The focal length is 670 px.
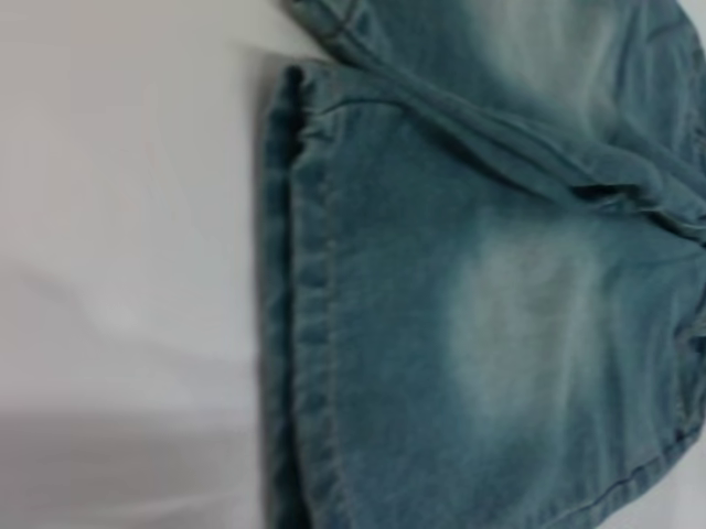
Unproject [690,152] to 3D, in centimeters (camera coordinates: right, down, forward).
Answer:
(26.5, -8.8, 52.2)

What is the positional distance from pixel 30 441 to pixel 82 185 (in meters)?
0.06

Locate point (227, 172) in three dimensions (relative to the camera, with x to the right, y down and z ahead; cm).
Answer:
(-3.3, -2.7, 18.9)

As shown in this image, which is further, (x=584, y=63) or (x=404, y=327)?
(x=584, y=63)

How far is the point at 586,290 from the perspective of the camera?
368mm

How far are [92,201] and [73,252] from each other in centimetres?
1.3

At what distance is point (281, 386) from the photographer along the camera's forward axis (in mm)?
202

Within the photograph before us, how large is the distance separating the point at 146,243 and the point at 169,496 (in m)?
0.07

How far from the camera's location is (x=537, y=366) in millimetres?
325

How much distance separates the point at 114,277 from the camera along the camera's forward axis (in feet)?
0.53

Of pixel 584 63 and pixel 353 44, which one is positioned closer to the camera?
pixel 353 44

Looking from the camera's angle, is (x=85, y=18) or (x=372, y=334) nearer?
(x=85, y=18)

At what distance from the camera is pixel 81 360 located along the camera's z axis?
15.6 cm

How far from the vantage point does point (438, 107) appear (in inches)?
9.52

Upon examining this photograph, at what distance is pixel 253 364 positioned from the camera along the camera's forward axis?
0.19 meters

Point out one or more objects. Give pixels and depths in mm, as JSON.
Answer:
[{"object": "stitched hem", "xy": [289, 332], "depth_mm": 204}]

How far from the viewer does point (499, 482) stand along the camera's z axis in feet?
0.96

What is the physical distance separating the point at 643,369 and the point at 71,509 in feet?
1.24
